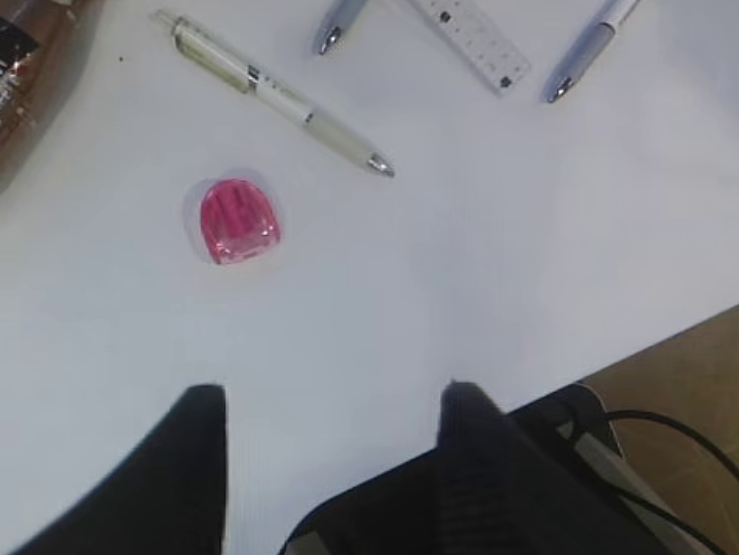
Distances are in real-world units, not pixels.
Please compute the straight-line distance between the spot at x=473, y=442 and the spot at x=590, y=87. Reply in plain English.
Going straight from the spot at x=473, y=442 to the spot at x=590, y=87 covers 38.3 centimetres.
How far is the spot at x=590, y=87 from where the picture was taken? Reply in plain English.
By my estimate, the spot at x=590, y=87 is 44.3 centimetres from the camera.
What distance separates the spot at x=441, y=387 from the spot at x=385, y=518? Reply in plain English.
The real-world distance between the spot at x=441, y=387 and the spot at x=385, y=518 is approximately 45.6 centimetres.
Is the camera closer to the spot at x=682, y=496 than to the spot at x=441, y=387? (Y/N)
N
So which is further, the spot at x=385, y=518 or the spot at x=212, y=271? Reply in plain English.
In this photo, of the spot at x=385, y=518 and the spot at x=212, y=271, the more distant one is the spot at x=385, y=518.
